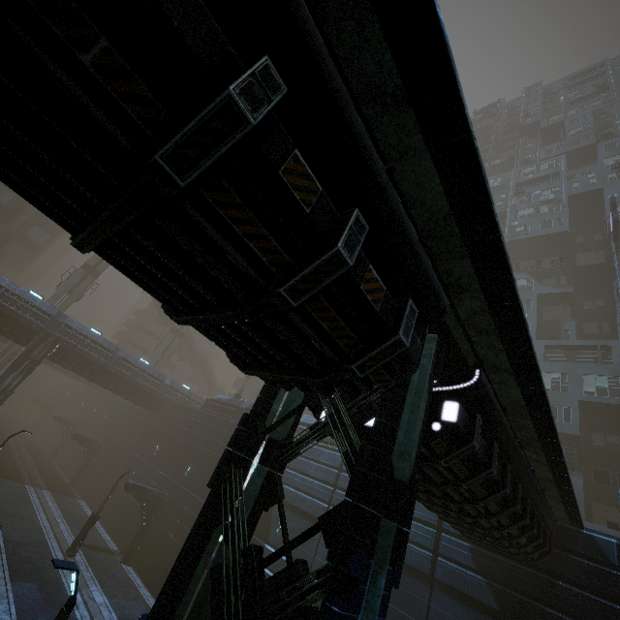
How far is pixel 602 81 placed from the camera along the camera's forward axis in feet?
164

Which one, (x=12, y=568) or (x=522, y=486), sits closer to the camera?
(x=522, y=486)

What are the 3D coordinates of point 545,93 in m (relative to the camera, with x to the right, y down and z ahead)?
(43.37, -39.81, 57.00)

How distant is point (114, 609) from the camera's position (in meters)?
17.3

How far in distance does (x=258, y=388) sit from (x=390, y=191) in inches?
1988

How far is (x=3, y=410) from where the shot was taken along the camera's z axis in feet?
207

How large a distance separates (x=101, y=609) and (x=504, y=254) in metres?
25.4

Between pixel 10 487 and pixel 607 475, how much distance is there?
50.6 metres

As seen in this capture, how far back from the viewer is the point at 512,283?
4043 millimetres

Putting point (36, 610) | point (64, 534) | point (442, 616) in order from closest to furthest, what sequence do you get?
point (442, 616), point (36, 610), point (64, 534)

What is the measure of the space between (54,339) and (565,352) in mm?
48103

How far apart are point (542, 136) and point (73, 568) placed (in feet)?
227

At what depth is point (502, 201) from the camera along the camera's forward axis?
41500 millimetres

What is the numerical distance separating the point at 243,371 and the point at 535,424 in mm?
6537

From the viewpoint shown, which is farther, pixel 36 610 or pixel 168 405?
pixel 168 405

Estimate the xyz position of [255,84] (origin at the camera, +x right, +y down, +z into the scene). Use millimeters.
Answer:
(-365, -1501, 2066)

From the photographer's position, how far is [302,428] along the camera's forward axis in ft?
74.4

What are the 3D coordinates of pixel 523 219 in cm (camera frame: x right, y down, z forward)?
(2575, -1092, 3738)

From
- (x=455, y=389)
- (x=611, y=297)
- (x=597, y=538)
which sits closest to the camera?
(x=455, y=389)

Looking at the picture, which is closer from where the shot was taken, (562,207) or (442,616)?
(442,616)

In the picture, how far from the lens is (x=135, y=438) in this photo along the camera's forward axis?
34.8 metres

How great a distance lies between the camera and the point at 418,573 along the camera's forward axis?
44.8ft

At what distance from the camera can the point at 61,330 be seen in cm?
2852
